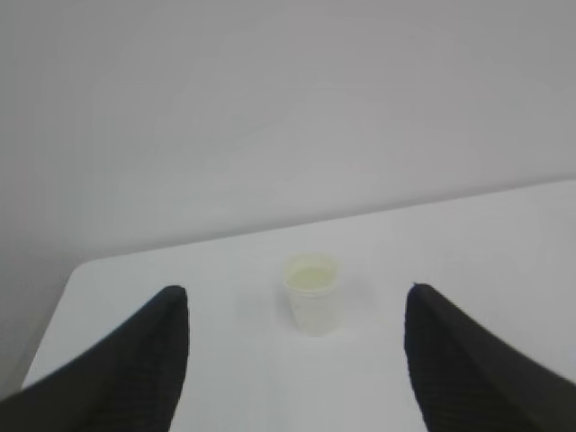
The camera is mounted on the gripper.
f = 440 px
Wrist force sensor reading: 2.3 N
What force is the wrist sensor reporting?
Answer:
2.3 N
Give the 3D distance separating pixel [53, 83] and pixel [45, 148].
Answer:
approximately 100 mm
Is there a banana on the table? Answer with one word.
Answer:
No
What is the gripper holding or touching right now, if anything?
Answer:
Nothing
For my depth test, please say which of the paper cup seen at [312, 293] and pixel [511, 40] is the farther object.
Answer:
pixel [511, 40]
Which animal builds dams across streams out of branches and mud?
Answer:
The beaver
Pixel [496, 411] vs pixel [96, 39]: is the first one farther from the camera?
Answer:
no
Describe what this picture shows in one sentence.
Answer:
A pale cup stands on a white table against a plain grey background, with the two dark fingers of an open gripper in the foreground.
